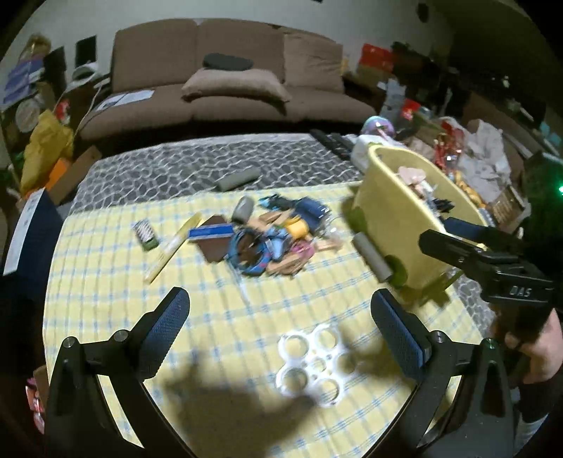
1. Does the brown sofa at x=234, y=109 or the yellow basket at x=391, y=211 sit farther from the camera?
The brown sofa
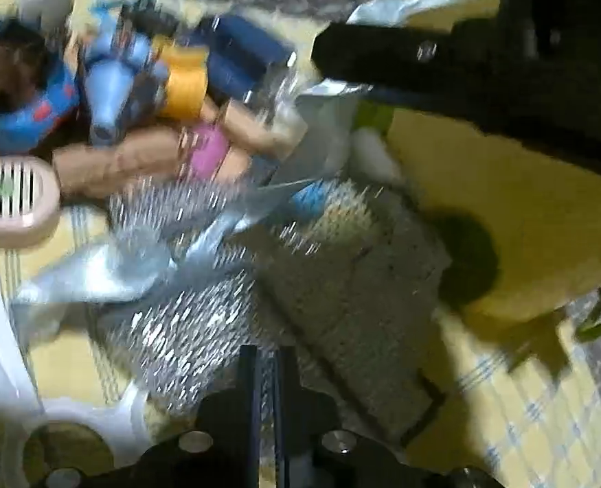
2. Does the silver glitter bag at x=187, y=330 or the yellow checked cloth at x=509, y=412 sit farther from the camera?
The yellow checked cloth
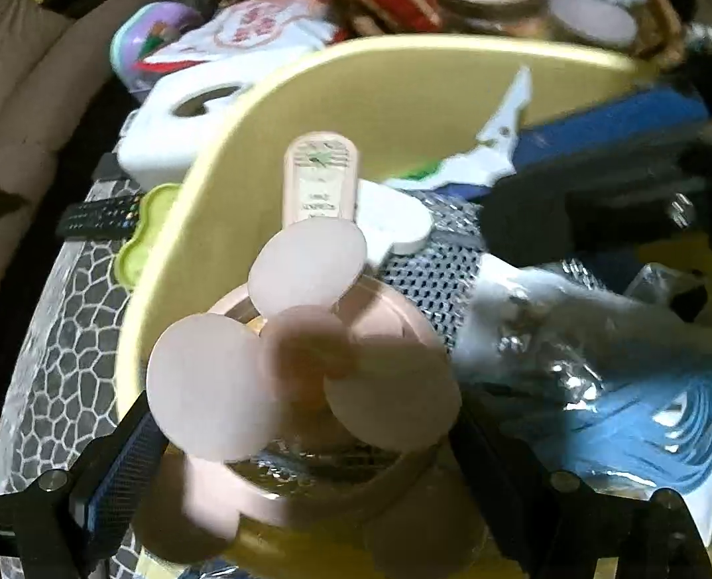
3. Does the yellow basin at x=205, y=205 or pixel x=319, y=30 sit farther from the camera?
Pixel x=319, y=30
